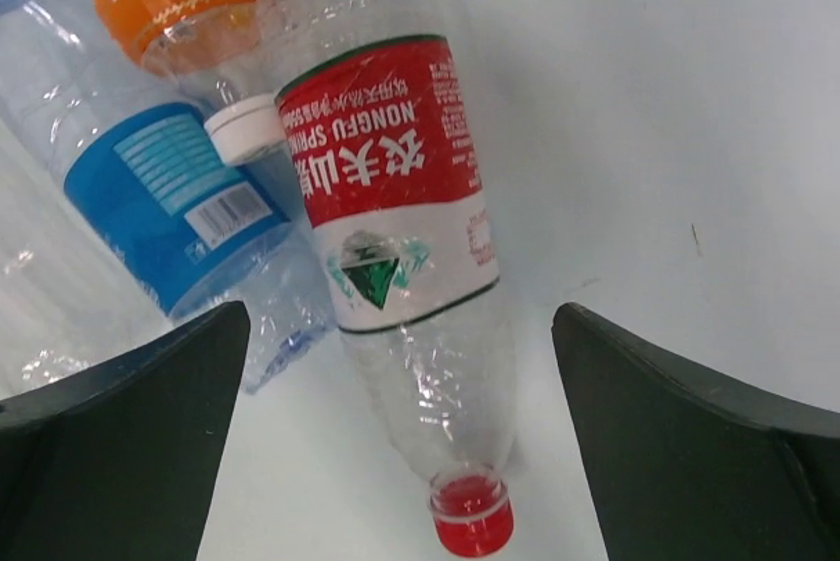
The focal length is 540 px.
Prompt: If the photo is trimmed a little at a time from the top, which of the blue-capped bottle at (198, 233) or the white cap at (245, 132) gets cut off first?
Response: the white cap

Prompt: Which way should the camera pan to push the white cap at (245, 132) out of the frame as quickly as possible: left or right?
Response: right

